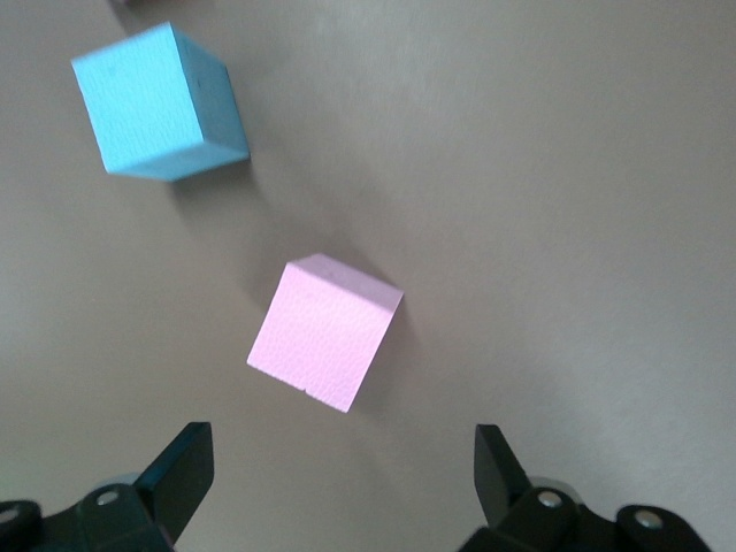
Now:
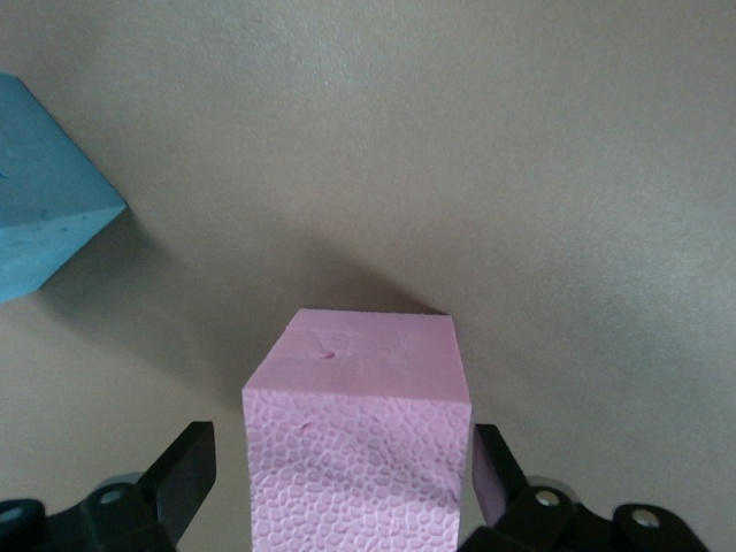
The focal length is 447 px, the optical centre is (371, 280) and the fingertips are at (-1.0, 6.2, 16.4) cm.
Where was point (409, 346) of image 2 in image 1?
[374, 288]
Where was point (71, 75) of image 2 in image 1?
[254, 77]
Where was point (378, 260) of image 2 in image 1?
[374, 248]
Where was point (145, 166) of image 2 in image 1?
[270, 138]
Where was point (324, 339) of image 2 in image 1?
[330, 268]
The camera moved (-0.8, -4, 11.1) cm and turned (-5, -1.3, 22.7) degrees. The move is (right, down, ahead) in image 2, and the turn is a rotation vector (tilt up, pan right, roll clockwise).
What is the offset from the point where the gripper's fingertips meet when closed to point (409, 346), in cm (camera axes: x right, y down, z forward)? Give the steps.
Same point in image 1: (374, 288)
Lens distortion: small
Corrected for the turn = (374, 288) rotated by (5, 1.3, -22.7) degrees = (379, 246)
Shift in y = 246 - 346 = -100 px
Pixels from centre = 246 - 280 = -34 px
Depth = (focal length × move down - pixels from centre × move ahead) / shift = (447 × (-4) - (-34) × 11.1) / (-100) = (-1788 - (-377.4)) / (-100) = -1410.6 / (-100) = 14.1 cm
Right of the camera = (x - centre x) × depth / focal length = (409 - 371) × 14.1 / 447 = 1.2 cm
Down from the camera = (y - centre y) × depth / focal length = (346 - 280) × 14.1 / 447 = 2.1 cm
Offset = (right, down, depth) - fingertips = (1.2, 2.1, 14.1) - (-1.0, 6.2, 16.4) = (2.2, -4.1, -2.3) cm
Would the fingertips close on that exact spot? no
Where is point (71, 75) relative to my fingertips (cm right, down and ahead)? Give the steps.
Same point in image 1: (254, 77)
Lens distortion: small
Corrected for the turn = (254, 77) rotated by (5, 1.3, -22.7) degrees = (181, 93)
Shift in x = 181 - 71 = 110 px
Pixels from centre = 181 - 371 = -190 px
Depth = (focal length × move right - pixels from centre × move ahead) / shift = (447 × (-0.8) - (-190) × 11.1) / 110 = (-357.6 - (-2109)) / 110 = 1751.4 / 110 = 15.9 cm
Right of the camera ≈ -10.8 cm
Down from the camera ≈ -7.4 cm
Offset = (right, down, depth) - fingertips = (-10.8, -7.4, 15.9) - (-1.0, 6.2, 16.4) = (-9.8, -13.6, -0.5) cm
Would the fingertips close on that exact spot? no
